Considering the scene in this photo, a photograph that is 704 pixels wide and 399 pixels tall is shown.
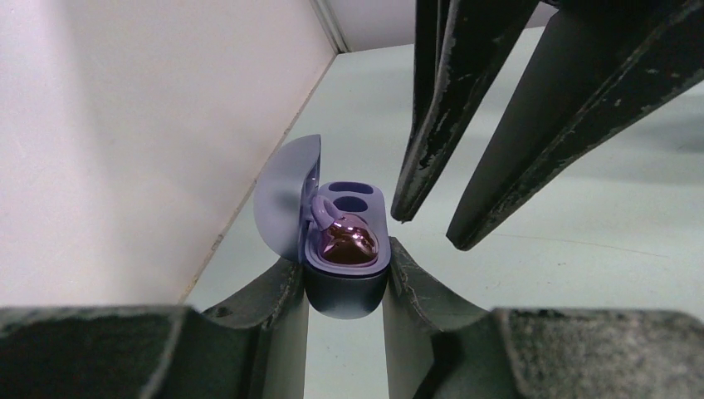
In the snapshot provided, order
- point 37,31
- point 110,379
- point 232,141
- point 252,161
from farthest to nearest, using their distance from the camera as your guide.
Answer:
1. point 252,161
2. point 232,141
3. point 37,31
4. point 110,379

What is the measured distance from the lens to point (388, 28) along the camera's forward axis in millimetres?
815

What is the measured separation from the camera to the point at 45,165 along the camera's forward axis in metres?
0.438

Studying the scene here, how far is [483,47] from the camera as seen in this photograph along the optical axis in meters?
0.069

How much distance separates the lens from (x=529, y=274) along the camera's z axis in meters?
0.397

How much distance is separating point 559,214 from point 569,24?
15.60 inches

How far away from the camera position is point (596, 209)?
1.344 ft

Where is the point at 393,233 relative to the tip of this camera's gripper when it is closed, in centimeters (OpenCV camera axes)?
(5.6, 2.8, 35.0)

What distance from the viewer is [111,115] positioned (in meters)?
0.495

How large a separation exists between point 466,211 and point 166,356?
86 millimetres

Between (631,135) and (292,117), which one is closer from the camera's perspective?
(631,135)

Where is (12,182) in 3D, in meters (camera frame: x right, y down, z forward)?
(-0.402, -0.020, 0.415)

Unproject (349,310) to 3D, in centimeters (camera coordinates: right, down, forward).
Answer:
(-0.1, 3.4, 10.9)

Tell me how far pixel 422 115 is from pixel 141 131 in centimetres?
54.4

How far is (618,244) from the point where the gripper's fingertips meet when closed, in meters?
0.367

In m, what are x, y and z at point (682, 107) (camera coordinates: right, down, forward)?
(0.408, -0.115, 0.441)

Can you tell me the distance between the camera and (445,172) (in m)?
0.527

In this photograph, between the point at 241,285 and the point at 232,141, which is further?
the point at 232,141

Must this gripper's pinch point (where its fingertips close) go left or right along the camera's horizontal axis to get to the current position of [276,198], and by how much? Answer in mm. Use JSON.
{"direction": "left", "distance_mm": 22}

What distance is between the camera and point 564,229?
0.411 meters

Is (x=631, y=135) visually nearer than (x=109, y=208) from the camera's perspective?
Yes

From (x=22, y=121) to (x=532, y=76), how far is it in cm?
54.9

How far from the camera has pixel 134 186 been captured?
52.9cm

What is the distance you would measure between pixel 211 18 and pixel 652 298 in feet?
2.360

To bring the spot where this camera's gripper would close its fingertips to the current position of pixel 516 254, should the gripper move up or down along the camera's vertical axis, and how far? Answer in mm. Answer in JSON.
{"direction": "down", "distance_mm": 45}

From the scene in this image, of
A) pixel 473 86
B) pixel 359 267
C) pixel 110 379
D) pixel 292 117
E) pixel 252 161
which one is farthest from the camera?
pixel 292 117

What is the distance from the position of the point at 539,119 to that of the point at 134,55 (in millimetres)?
595
